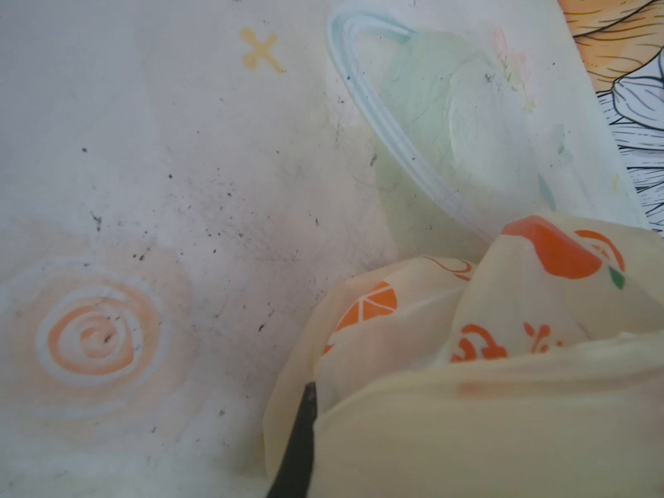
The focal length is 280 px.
sensor-to-surface at column 157, row 99 distance ... 10.9 cm
spatial distance the surface at column 10, row 266 to the surface at column 194, row 287 ... 5.5 cm
camera depth of the surface at column 27, row 117 ... 8.9 cm
distance camera to the surface at column 194, row 287 ... 11.4 cm
the surface at column 269, row 359 depth beyond the surface at column 135, row 371 ... 2.6 cm
